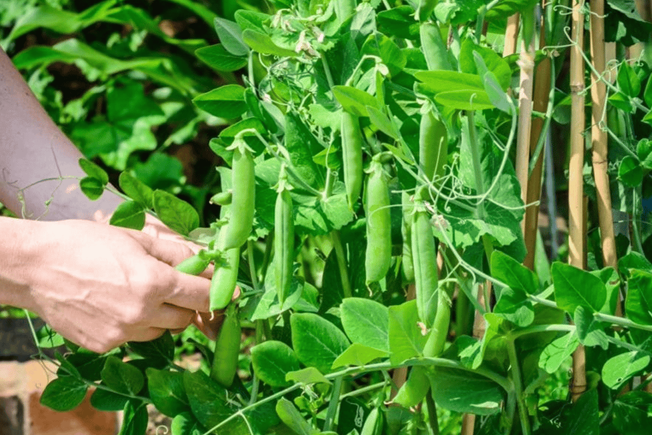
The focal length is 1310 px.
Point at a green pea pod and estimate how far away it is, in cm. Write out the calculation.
Location: (283, 238)
Edges: (283, 165), (283, 303)
Apparent size = 303 - 165 = 138 px
True size ≈ 9.1 cm
Depth = focal length · true size / apparent size = 1310 · 9.1 / 138 = 86.4 cm
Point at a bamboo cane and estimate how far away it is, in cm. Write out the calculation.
Location: (533, 143)
Edges: (528, 267), (545, 0)
Apparent size = √((545 - 528)² + (267 - 0)²) = 268 px
True size ≈ 18.6 cm
Depth = focal length · true size / apparent size = 1310 · 18.6 / 268 = 90.9 cm
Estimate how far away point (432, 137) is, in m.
0.831
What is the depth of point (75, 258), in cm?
91.6
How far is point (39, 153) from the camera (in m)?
1.099
